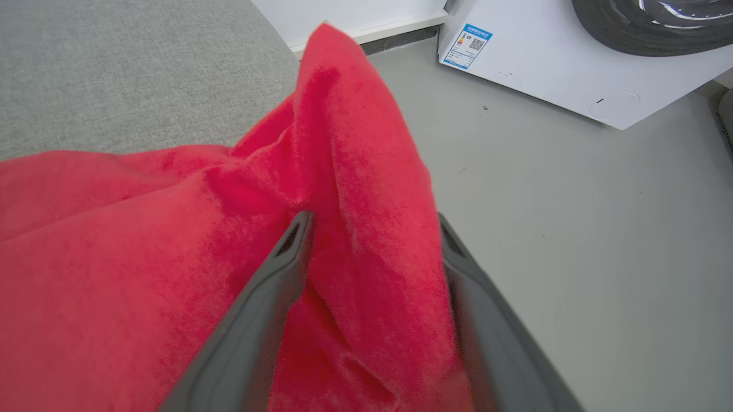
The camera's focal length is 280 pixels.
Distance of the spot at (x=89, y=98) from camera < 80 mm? No
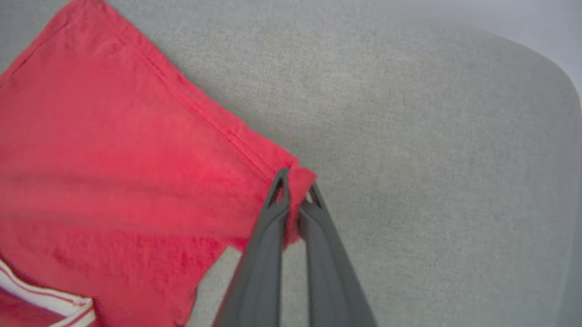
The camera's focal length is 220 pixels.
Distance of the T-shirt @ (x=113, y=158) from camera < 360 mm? Yes
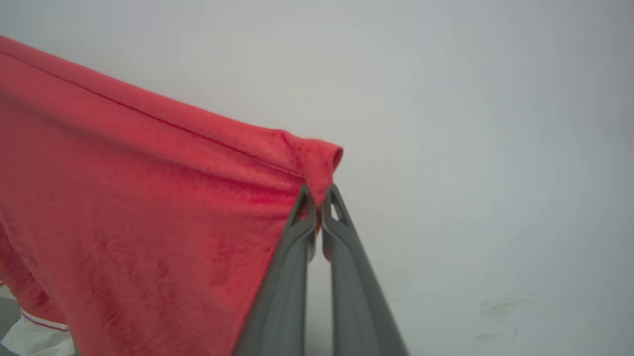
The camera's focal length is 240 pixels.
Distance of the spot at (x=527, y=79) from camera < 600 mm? Yes
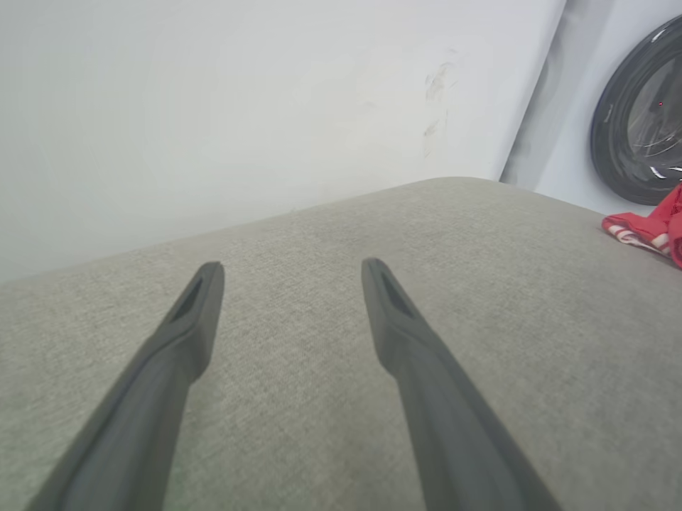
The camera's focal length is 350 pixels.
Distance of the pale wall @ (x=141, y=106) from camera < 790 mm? Yes
